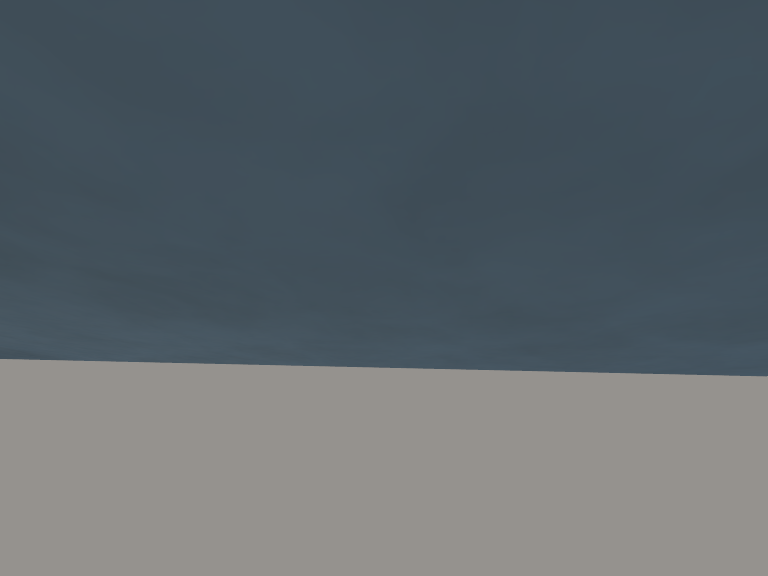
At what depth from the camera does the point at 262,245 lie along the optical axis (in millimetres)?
635

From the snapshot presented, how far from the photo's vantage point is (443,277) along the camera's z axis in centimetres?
71.4

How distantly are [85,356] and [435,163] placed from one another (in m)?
2.513

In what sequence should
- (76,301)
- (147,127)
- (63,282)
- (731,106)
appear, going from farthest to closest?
(76,301), (63,282), (147,127), (731,106)

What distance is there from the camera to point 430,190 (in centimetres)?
46.4

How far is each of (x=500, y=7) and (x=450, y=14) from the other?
0.128 ft

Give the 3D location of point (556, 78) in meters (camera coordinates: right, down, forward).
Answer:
(0.163, -0.197, 0.312)

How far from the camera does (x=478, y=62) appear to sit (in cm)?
30.3

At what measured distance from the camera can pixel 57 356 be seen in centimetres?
206.6

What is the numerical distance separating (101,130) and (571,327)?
109.5cm

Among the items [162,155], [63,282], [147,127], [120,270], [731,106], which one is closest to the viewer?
[731,106]

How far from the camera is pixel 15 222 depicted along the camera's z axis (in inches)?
24.14

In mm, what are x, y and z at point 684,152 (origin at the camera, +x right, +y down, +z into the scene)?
(345, -155, 379)

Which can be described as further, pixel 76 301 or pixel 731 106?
pixel 76 301

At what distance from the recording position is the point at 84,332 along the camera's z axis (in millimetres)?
1409

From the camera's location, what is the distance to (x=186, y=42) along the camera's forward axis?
303 mm

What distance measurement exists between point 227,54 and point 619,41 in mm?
348

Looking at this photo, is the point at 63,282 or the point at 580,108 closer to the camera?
the point at 580,108

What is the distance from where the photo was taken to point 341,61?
0.310 metres

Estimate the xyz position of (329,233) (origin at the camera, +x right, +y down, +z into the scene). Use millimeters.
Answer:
(-96, -96, 582)

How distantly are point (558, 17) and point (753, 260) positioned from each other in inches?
24.26

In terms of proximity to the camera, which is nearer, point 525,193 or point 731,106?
point 731,106

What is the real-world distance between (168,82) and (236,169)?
123mm
